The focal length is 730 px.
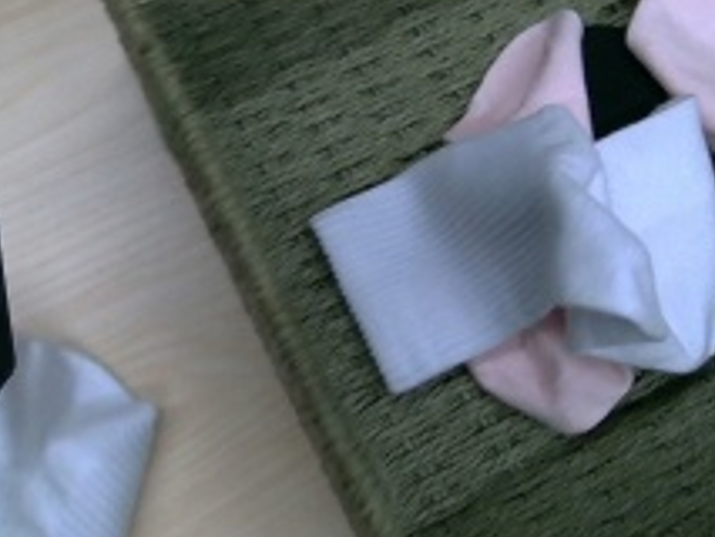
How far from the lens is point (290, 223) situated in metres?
0.270

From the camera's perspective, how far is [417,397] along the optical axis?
26.5 centimetres

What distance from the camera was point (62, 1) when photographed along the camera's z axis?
0.279 metres

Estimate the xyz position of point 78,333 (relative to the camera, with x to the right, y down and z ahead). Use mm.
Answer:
(-102, 24, 261)

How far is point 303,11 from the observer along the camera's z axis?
283mm

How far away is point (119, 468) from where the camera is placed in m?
0.252

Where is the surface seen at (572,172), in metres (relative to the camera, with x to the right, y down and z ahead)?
(0.060, -0.027, 0.208)

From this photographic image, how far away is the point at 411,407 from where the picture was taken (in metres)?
0.264

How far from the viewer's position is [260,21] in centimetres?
28.0

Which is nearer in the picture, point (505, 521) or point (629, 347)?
point (629, 347)

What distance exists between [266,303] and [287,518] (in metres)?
0.134

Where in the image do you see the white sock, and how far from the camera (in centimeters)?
(31, 498), 25.0 centimeters

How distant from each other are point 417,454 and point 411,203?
89mm

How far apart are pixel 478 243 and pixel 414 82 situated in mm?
77

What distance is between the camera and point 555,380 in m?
0.250

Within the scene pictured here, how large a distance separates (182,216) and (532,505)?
0.164 m

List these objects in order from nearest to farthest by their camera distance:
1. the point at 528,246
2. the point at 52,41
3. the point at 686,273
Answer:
the point at 528,246 → the point at 686,273 → the point at 52,41

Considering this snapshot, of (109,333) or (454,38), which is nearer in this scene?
(109,333)
